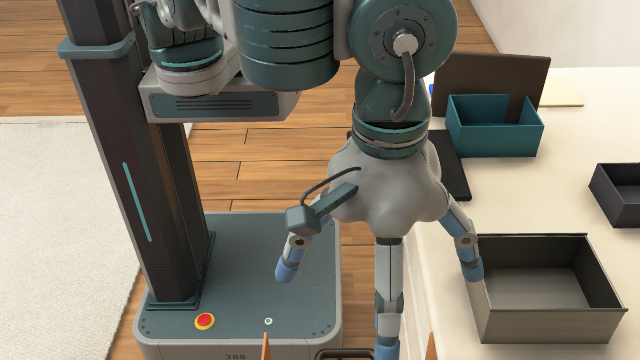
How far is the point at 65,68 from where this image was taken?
285.3cm

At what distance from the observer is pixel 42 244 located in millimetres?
1787

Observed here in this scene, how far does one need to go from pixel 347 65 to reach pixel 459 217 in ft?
7.93

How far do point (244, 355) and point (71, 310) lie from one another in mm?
667

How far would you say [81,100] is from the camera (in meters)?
0.93

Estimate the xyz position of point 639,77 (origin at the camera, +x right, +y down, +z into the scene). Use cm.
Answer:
(63.5, -20.4, 103.5)

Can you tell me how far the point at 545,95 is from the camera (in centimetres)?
97.6

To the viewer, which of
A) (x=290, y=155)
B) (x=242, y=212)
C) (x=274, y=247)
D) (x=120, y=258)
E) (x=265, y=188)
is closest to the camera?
(x=274, y=247)

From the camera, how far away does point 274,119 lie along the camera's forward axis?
0.95 metres

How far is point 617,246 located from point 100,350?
1328 mm

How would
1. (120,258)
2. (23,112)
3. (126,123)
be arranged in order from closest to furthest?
(126,123), (120,258), (23,112)

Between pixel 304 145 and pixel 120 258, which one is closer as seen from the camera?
pixel 120 258

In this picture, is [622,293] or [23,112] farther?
[23,112]

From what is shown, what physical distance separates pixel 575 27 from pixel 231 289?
1593mm

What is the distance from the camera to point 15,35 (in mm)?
3220

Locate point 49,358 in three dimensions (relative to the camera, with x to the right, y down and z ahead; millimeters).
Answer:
(-750, 495, 1444)

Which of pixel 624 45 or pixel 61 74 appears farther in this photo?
pixel 61 74

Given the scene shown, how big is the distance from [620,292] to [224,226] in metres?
1.08

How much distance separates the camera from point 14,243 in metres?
1.79

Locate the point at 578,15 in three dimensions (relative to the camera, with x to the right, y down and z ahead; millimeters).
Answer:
(960, -611, 1933)

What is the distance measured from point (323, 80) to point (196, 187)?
1012 mm

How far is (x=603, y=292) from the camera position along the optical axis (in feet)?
1.90

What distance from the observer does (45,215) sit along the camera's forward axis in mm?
1902
